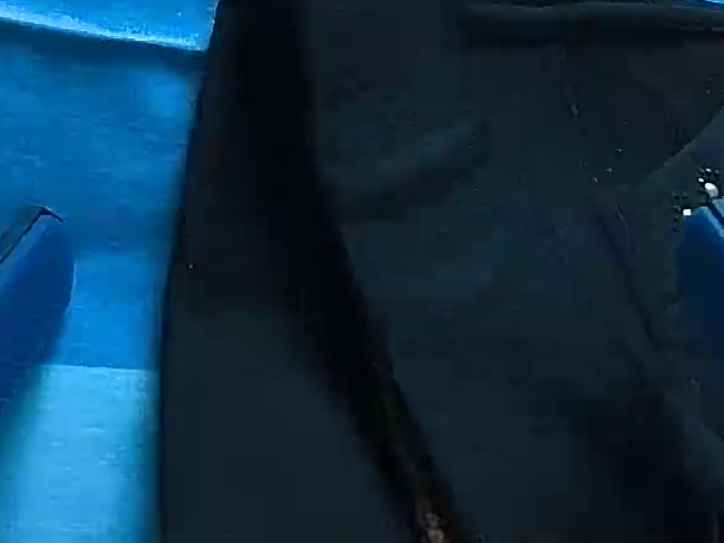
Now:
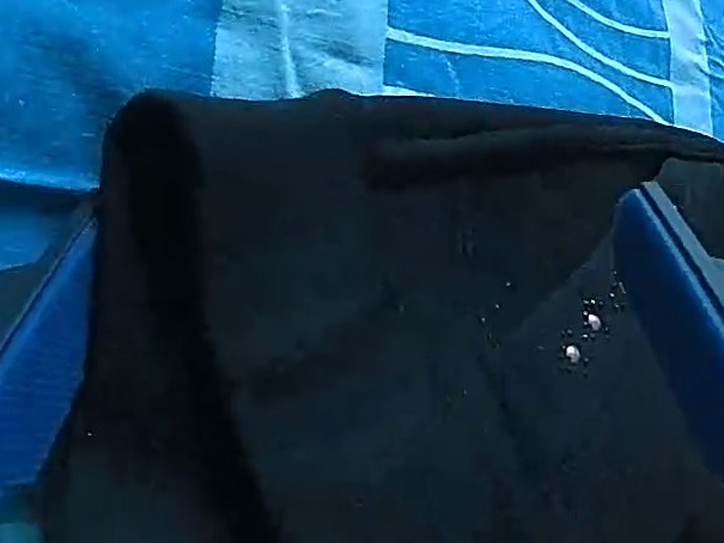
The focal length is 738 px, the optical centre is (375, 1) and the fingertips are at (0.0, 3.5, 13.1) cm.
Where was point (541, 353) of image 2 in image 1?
[654, 213]
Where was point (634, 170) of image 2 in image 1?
out of view
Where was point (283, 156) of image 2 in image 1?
[382, 12]
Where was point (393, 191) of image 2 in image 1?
[489, 49]
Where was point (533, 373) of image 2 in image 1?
[646, 230]
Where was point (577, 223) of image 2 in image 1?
[683, 99]
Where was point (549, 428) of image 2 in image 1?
[666, 285]
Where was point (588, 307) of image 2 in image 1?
[703, 175]
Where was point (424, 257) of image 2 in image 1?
[524, 109]
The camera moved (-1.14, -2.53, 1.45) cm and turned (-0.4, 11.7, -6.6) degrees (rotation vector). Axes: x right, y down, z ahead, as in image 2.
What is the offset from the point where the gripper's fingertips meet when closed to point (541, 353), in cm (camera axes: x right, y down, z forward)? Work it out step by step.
Same point in image 1: (654, 213)
Lens distortion: too large to triangulate
Depth ~ 15.4 cm
Right of the camera ~ 3.8 cm
Down from the camera ~ 8.2 cm
Offset = (right, down, depth) - fingertips = (3.8, 8.2, 15.4) - (0.0, 3.5, 13.1) = (3.8, 4.7, 2.3) cm
Between the fingers? no
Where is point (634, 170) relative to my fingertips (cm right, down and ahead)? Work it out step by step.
Same point in image 1: out of view, so can't triangulate
Depth ~ 20.0 cm
Right of the camera ~ 7.5 cm
Down from the camera ~ 4.9 cm
Offset = (right, down, depth) - fingertips = (7.5, 4.9, 20.0) - (0.0, 3.5, 13.1) = (7.5, 1.4, 6.9) cm
Between the fingers? no
